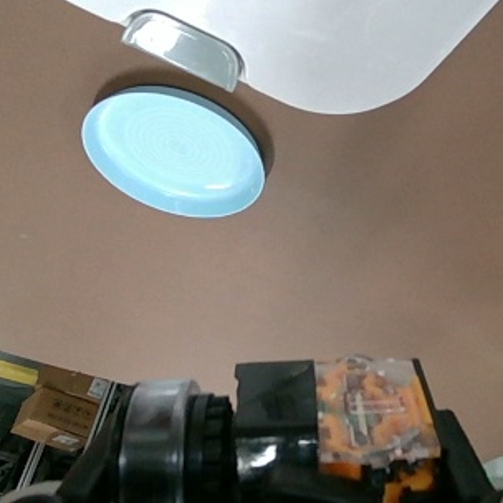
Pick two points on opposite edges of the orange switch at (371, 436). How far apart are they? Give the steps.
Physical span ≈ 2.4 cm
Edge pixels: (319, 439), (436, 434)
Apparent span = √((436 − 319)² + (439 − 434)²) = 117 px
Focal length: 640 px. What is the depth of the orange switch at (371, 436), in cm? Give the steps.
Depth = focal length × physical span / apparent span = 640 × 2.4 / 117 = 13.1 cm
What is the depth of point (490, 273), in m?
0.763
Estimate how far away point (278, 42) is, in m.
0.336
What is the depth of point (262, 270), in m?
0.843
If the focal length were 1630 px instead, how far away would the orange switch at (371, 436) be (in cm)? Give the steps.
Depth = focal length × physical span / apparent span = 1630 × 2.4 / 117 = 33.4 cm
